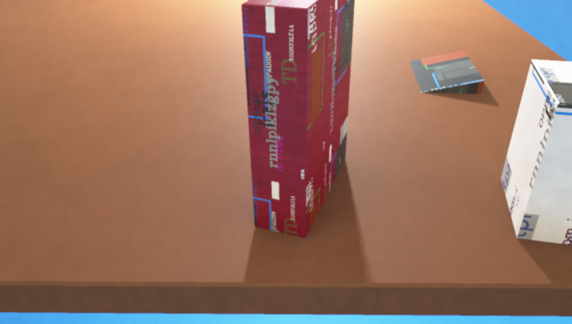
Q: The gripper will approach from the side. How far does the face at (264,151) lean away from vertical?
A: 0°
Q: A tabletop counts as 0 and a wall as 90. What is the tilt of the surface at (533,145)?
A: 90°
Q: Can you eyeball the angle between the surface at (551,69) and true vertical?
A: 90°
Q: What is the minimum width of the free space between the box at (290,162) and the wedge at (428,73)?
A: 185 millimeters
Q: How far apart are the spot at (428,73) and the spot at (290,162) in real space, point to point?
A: 364 millimeters
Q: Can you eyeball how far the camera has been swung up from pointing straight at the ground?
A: 59°
